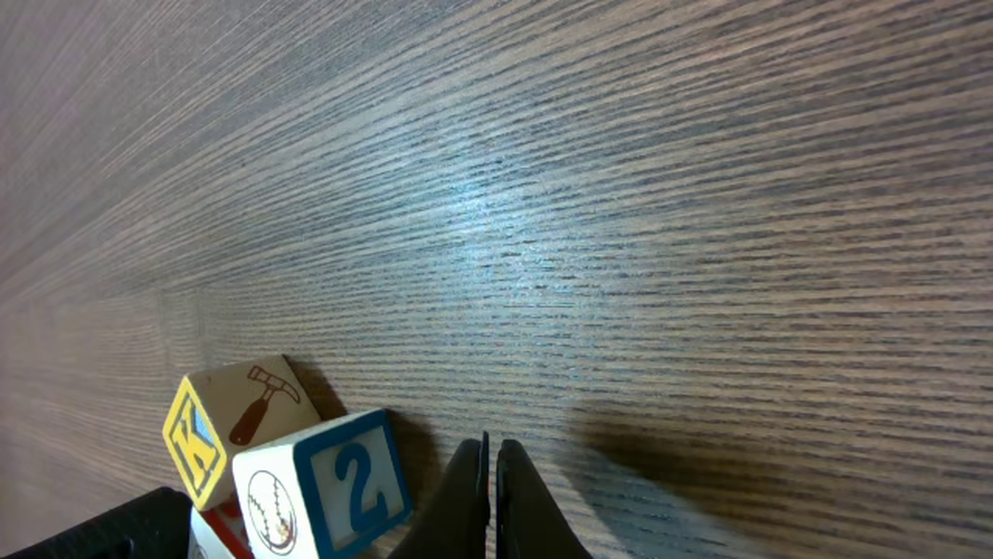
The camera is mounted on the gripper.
In this picture, the pale baseball-marked cube at (321, 488) is left of the gripper or right? left
How far forward must the end effector still travel before its fingertips draw even with the pale baseball-marked cube at (321, 488)? approximately 1.3 centimetres
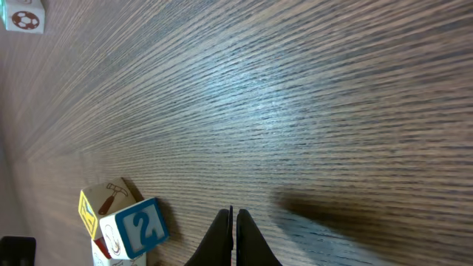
In this picture, the pale baseball-marked cube at (134, 227) is left of the gripper or right? left
How far forward must the end effector still travel before its fingertips draw even with the baseball cube at (22, 12)? approximately 18.9 centimetres
